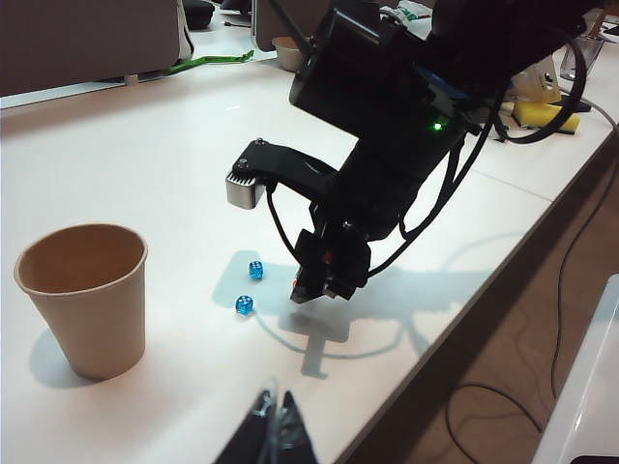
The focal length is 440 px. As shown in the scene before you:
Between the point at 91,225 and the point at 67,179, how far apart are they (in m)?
0.270

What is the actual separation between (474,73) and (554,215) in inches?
82.28

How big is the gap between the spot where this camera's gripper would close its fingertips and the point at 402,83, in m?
0.208

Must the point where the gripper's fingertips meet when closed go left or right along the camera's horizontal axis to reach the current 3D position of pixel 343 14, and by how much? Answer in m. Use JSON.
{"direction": "right", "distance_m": 0.023}

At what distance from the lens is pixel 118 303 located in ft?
0.901

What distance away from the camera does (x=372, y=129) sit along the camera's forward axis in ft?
0.892

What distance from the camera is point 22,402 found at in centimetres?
29.5

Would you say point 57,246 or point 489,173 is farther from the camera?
point 489,173

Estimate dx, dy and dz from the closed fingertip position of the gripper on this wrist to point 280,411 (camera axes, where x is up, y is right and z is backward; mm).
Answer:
(-87, -16, -213)

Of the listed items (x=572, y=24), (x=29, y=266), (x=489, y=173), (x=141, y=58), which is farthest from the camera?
(x=141, y=58)

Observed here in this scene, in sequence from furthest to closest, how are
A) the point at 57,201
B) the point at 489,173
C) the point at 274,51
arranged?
the point at 274,51
the point at 489,173
the point at 57,201

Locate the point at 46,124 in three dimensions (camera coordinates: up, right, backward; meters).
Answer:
(0.160, -0.397, -0.646)

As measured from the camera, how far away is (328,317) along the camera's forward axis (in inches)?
15.30

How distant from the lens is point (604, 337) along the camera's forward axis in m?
0.412

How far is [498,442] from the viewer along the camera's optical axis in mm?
1117

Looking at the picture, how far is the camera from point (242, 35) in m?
1.210

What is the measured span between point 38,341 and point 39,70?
52.1 centimetres

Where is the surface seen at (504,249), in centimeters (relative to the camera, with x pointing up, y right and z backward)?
(-1.9, 21.4, -50.5)

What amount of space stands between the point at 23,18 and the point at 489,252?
0.710 m

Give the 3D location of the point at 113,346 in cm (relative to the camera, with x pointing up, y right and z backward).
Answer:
(-7.6, -13.7, -29.7)

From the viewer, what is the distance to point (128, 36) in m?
0.759

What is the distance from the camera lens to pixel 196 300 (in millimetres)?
389

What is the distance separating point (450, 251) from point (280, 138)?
13.12 inches

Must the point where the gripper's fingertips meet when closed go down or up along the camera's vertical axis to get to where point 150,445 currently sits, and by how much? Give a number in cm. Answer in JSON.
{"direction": "down", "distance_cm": 9.7}

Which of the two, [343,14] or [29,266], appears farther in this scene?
[29,266]

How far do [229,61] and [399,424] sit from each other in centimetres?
97.8
